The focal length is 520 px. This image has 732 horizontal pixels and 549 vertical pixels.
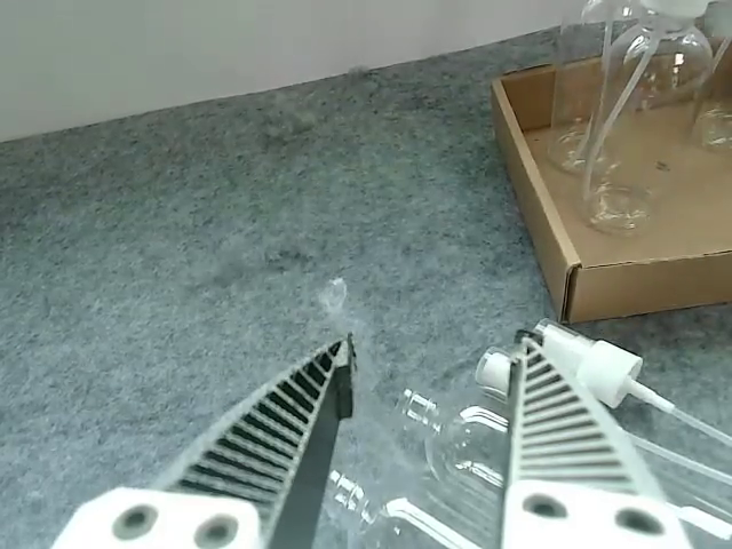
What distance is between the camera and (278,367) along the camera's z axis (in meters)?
0.255

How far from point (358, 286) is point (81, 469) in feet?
0.516

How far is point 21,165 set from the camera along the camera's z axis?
429mm

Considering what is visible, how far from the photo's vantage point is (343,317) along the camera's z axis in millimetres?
266

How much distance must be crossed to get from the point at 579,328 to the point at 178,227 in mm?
248

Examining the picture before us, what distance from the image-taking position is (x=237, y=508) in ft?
0.248

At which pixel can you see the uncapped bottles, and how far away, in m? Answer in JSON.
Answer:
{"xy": [462, 439], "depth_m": 0.216}

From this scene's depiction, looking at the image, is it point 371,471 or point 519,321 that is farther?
point 519,321

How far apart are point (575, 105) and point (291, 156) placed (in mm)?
188

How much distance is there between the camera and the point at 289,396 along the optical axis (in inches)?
4.17

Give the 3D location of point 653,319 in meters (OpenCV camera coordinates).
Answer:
(0.130, 0.021, 0.233)

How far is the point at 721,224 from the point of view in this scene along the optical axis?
25.7 centimetres

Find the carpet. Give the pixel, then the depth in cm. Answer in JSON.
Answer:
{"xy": [205, 216], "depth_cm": 34.0}

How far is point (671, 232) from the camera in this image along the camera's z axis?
0.259 meters

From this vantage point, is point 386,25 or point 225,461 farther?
point 386,25

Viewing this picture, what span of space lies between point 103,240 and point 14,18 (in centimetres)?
19.7

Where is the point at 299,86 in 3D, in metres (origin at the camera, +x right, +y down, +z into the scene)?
(-0.054, -0.153, 0.426)

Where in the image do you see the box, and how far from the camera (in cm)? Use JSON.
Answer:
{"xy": [652, 289], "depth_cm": 22.1}

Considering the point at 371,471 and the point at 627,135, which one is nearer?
the point at 371,471

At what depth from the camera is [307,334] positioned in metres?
0.264
